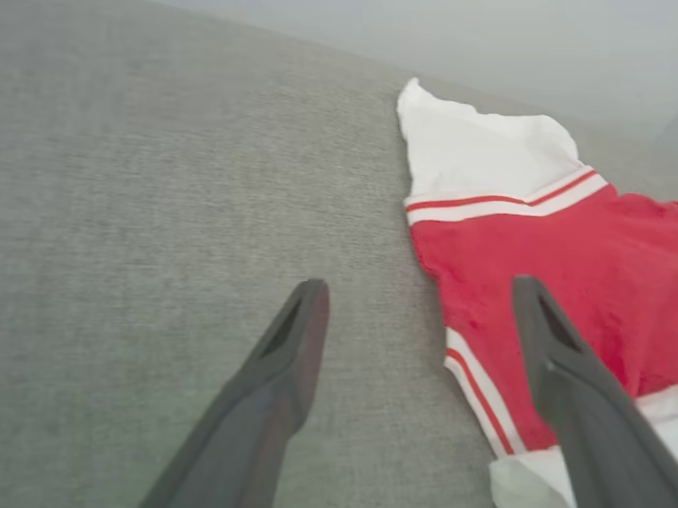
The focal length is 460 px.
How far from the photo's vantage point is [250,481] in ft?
0.240

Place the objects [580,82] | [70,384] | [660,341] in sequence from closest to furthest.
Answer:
[70,384], [660,341], [580,82]

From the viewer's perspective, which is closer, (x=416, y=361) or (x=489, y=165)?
(x=416, y=361)

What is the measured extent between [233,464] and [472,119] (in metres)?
0.293

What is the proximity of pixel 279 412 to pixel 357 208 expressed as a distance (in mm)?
161

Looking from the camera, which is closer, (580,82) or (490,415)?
(490,415)

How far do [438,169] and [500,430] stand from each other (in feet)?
0.474

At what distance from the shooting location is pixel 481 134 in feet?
1.000

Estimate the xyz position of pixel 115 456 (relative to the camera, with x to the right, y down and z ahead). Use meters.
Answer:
(-0.066, 0.061, 0.158)

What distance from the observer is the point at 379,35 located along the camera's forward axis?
51.6 centimetres

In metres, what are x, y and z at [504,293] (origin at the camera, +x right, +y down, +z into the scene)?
(0.078, 0.019, 0.215)

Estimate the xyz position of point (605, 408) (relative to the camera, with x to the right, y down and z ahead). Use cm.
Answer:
(4.1, 2.4, 6.8)

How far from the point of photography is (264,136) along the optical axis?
24.9 centimetres

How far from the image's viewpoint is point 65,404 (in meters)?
0.162

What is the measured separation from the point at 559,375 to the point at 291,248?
0.151m

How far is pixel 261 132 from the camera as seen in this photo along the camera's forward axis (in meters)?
0.250

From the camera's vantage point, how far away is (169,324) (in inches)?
7.17

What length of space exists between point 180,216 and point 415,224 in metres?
0.105

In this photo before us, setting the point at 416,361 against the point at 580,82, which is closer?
the point at 416,361

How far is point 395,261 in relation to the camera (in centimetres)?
22.3

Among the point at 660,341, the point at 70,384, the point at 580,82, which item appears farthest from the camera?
the point at 580,82

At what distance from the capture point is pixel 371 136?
0.898 ft

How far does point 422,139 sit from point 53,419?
219 millimetres
